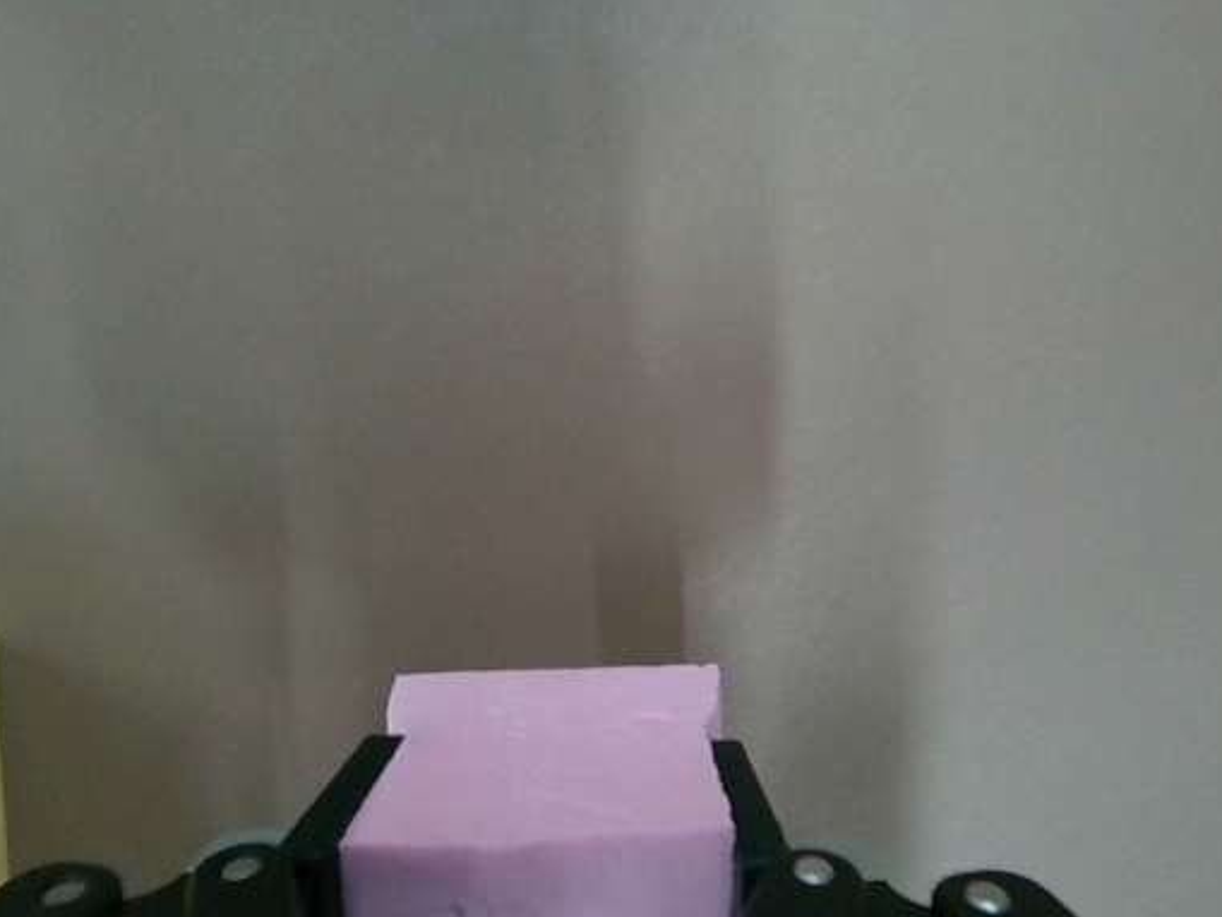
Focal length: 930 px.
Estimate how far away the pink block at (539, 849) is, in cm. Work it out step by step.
True span ≈ 5.2 cm
Endpoints: (342, 849), (731, 849)
Span in pixels = 731 − 342 = 389 px
Distance = focal length × true span ÷ span in pixels = 930 × 5.2 ÷ 389 = 12.4 cm
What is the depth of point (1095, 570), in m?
0.200
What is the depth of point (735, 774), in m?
0.144
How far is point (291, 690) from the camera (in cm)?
21.0
